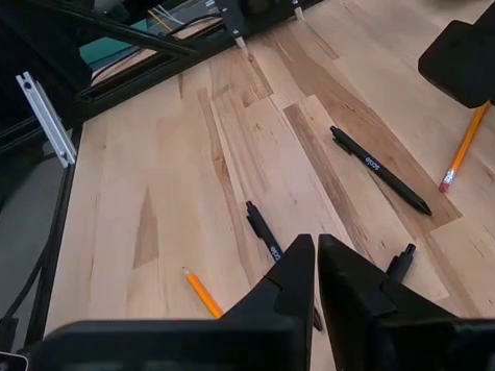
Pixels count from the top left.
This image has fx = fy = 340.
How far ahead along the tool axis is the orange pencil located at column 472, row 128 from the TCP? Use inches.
8.2 in

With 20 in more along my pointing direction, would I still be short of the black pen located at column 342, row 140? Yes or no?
no

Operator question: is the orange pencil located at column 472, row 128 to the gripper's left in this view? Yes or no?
no

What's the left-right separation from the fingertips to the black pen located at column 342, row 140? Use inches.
right: 1.7 in

